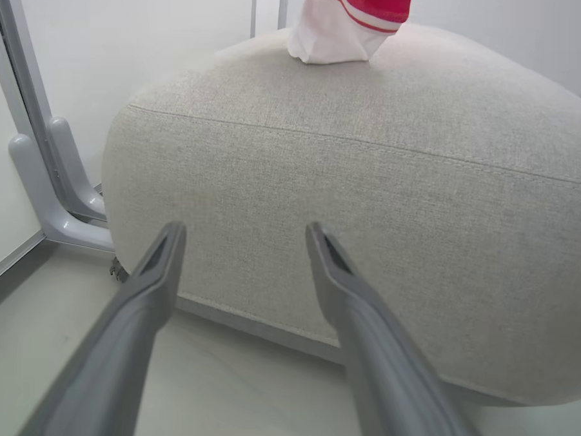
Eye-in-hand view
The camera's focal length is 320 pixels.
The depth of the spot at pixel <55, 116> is 18.5 inches.
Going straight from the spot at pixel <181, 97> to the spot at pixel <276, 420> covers 15.2 inches.
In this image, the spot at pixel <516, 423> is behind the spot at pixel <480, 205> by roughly 7.0 inches.
